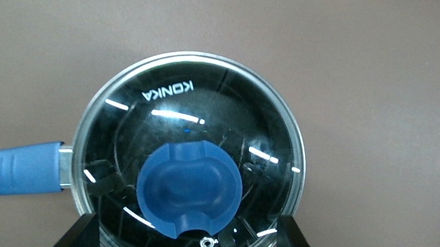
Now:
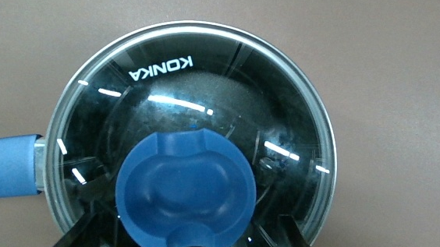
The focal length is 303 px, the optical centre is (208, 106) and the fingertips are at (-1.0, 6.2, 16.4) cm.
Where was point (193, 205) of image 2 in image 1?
[194, 198]
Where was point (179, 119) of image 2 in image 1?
[183, 131]
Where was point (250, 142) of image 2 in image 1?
[238, 150]
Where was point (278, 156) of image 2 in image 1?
[259, 160]
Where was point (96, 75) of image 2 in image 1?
[114, 95]
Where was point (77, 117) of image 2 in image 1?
[98, 128]
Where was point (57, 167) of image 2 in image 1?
[80, 168]
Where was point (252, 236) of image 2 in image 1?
[237, 228]
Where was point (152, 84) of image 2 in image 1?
[161, 104]
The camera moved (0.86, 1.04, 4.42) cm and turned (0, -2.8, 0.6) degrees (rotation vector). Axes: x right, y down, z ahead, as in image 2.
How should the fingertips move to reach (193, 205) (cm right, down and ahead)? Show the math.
Same point in image 1: (194, 198)
Lens distortion: small
Without the rotation = (194, 198) rotated by (0, 2.8, -0.6) degrees = (210, 198)
Disparity in x = 210 − 193 = 17 px
Pixels from centre = 210 − 208 = 2 px
Depth = (focal length × move right − pixels from centre × move ahead) / disparity = (303 × 0.86 − 2 × 4.42) / 17 = (260.58 − 8.84) / 17 = 251.74 / 17 = 14.8 cm
Right of the camera = (x − centre x) × depth / focal length = (193 − 208) × 14.8 / 303 = -0.7 cm
Down from the camera = (y − centre y) × depth / focal length = (205 − 106) × 14.8 / 303 = 4.8 cm
Offset = (right, down, depth) − fingertips = (-0.7, 4.8, 14.8) − (-1.0, 6.2, 16.4) = (0.3, -1.4, -1.6) cm
Would closing now pinch that exact spot? maybe
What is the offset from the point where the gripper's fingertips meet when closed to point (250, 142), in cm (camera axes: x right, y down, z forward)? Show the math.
Same point in image 1: (238, 150)
Lens distortion: small
Without the rotation = (238, 150) rotated by (0, 2.8, -0.6) degrees = (254, 150)
Disparity in y = 150 − 142 = 8 px, too small to triangulate
Depth ≈ 18.6 cm
Right of the camera = (x − centre x) × depth / focal length = (250 − 208) × 18.6 / 303 = 2.6 cm
Down from the camera = (y − centre y) × depth / focal length = (142 − 106) × 18.6 / 303 = 2.2 cm
Offset = (right, down, depth) − fingertips = (2.6, 2.2, 18.6) − (-1.0, 6.2, 16.4) = (3.6, -4.0, 2.2) cm
Would closing now pinch that exact spot? no
